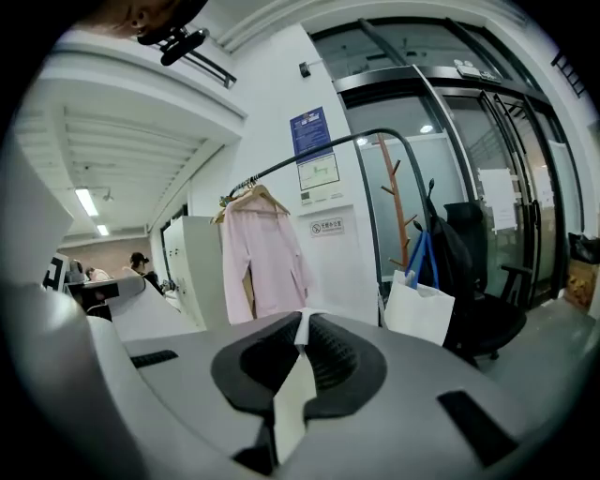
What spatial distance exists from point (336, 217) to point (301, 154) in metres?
0.514

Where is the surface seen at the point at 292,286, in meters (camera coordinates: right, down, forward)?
(-0.065, 0.277, 0.835)

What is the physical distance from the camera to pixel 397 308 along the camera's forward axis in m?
0.433

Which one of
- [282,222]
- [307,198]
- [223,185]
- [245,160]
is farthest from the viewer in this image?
[223,185]

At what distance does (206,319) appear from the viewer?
121.7 centimetres

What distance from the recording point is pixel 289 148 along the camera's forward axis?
105.8cm

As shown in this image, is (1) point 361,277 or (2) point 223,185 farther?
(2) point 223,185

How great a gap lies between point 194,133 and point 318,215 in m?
1.510

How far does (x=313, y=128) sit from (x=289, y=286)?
3.824ft

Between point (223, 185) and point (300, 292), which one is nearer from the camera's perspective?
point (300, 292)

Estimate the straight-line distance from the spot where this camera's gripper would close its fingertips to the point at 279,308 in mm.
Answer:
650

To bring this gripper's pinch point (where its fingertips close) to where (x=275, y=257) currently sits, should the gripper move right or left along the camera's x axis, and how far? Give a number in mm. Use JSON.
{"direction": "left", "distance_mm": 144}

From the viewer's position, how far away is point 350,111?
1.199 metres

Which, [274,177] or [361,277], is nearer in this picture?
[361,277]

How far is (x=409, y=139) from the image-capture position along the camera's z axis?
0.957 meters

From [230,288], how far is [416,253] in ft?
2.393

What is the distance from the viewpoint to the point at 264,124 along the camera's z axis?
115.4cm

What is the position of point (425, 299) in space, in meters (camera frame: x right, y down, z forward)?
(0.370, 0.180, 0.337)

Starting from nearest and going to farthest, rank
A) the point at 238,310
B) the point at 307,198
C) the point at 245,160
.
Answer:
the point at 238,310, the point at 307,198, the point at 245,160

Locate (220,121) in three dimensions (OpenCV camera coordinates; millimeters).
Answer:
(-821, -1182, 1041)

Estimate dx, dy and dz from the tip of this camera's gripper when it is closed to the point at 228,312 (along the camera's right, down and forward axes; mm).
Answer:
(-309, 249, 411)

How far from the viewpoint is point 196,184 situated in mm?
1805

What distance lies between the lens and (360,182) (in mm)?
868

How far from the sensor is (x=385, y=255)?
3.840 ft

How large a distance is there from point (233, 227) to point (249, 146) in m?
1.189

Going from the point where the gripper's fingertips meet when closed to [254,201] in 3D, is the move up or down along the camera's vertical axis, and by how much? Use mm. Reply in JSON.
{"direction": "up", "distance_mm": 250}

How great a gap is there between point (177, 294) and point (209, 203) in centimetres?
129.8
